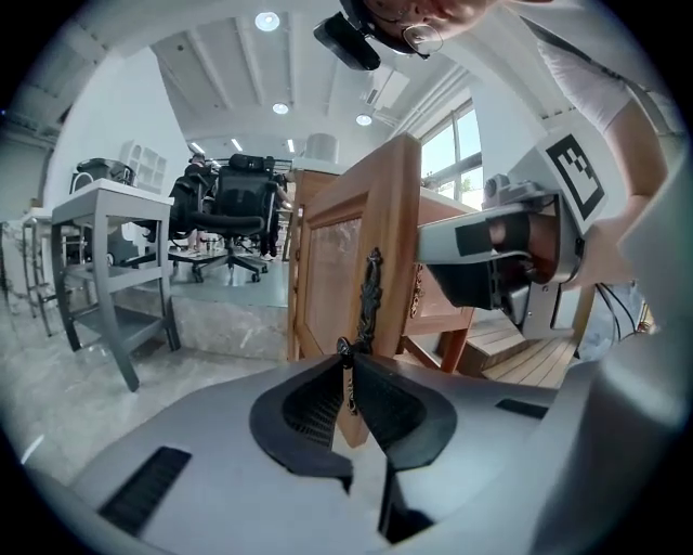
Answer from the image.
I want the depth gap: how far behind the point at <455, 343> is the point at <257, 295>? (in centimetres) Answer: 33.1 centimeters
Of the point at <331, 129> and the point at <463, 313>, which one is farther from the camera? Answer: the point at <331, 129>
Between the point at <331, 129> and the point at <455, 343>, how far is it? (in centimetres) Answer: 831.1 centimeters
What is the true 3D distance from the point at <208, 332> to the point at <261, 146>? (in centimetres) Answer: 930.2 centimeters
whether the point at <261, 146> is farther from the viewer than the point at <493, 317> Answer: yep
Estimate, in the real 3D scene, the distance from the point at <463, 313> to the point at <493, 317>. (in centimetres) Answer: 113.3 centimeters
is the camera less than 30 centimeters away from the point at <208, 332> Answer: nope
